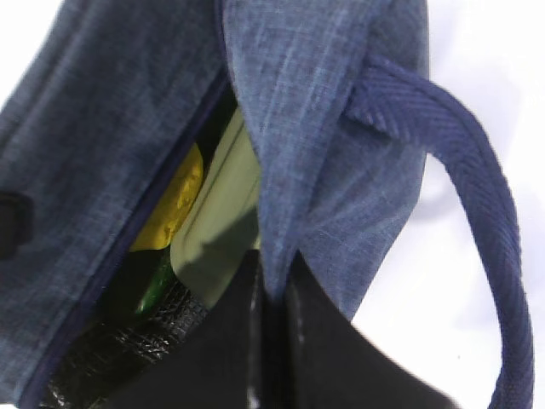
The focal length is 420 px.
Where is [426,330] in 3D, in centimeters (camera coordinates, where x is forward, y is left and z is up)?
(28.1, -10.1, -9.4)

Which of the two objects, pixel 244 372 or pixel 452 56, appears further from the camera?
pixel 452 56

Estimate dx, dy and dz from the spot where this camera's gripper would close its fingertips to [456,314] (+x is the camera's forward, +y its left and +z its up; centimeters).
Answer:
(16.0, -12.2, -5.9)

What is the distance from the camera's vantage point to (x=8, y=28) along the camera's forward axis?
1.195 ft

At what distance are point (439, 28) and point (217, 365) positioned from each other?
316mm

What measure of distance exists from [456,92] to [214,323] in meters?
0.281

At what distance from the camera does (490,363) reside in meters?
0.274

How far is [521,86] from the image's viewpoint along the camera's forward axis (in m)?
0.299

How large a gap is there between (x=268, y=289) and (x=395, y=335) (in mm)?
212

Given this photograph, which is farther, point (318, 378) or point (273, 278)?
point (273, 278)

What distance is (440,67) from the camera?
0.307 meters

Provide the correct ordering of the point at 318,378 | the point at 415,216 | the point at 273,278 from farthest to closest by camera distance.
the point at 415,216 > the point at 273,278 > the point at 318,378

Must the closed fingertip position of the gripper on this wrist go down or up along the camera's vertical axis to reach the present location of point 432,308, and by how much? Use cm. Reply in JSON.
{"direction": "down", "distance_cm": 5.5}

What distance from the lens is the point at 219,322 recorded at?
0.080 meters

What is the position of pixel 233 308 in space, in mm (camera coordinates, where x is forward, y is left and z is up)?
(85, 8, -24)

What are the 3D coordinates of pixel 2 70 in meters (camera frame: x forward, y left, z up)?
(0.357, 0.231, 0.101)

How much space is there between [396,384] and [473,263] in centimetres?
25.4

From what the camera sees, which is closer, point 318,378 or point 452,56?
point 318,378

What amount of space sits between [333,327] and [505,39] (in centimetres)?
30.8

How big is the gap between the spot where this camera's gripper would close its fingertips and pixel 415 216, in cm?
19.6

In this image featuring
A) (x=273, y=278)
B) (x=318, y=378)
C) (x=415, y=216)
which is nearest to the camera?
(x=318, y=378)

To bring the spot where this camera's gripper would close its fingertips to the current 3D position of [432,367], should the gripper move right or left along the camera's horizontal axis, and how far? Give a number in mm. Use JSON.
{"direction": "right", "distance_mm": 105}

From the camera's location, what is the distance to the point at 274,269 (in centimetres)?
10.4

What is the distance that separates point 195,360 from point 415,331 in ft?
0.814

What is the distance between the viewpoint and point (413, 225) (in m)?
0.290

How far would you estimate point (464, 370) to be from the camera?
0.901 ft

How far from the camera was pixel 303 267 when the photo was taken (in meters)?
0.103
